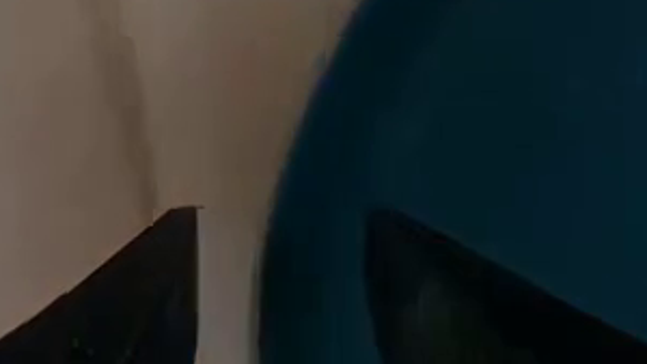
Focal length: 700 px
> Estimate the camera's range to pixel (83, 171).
13.1 cm
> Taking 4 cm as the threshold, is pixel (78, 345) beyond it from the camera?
yes
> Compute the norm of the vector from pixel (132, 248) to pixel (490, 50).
7.1 cm
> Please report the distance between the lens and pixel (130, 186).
13.2 cm
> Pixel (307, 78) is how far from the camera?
12.8 cm
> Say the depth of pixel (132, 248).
8.7 cm
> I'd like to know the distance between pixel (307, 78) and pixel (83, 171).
4.7 cm
